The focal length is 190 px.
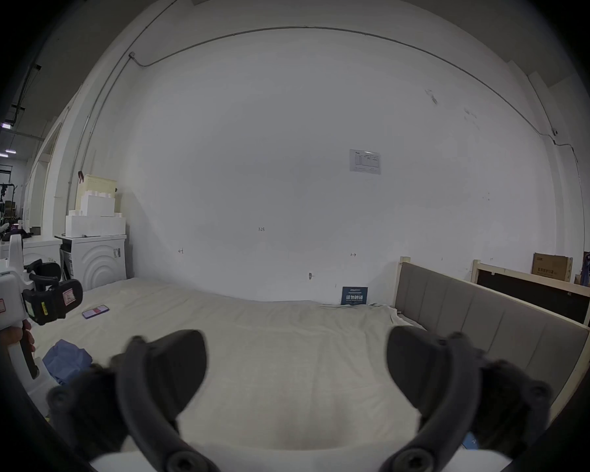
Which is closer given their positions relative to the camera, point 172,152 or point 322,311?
point 322,311

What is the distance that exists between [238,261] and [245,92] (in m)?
1.350

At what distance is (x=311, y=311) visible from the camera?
3.330ft

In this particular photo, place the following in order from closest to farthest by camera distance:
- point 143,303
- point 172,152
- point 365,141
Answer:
point 143,303 < point 365,141 < point 172,152

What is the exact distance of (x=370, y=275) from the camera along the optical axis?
1.176 metres

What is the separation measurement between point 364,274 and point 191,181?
1.424 m

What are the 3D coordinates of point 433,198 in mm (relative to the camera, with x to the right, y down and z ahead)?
(1036, -289, 1135)

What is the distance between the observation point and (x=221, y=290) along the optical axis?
1238 millimetres

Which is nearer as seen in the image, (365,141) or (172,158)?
(365,141)

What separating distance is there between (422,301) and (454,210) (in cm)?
90.9

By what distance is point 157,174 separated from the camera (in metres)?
1.269

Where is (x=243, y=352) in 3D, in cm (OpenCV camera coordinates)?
(-19.1, 42.6, 58.4)

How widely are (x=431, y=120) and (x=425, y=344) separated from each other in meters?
1.855

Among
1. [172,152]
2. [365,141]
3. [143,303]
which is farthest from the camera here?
[172,152]

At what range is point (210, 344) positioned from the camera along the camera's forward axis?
0.597 metres

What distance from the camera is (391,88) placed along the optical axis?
113.1 centimetres

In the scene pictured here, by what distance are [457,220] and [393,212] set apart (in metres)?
0.623

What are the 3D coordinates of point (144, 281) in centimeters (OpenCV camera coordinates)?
(-119.3, 35.1, 114.0)

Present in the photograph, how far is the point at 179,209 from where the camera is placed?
4.119ft

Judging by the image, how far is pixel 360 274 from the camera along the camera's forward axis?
1.180 m

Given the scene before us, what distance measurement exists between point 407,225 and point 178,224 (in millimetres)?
1680

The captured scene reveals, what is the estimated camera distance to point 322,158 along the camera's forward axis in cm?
118.3

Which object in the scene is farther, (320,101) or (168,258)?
(168,258)
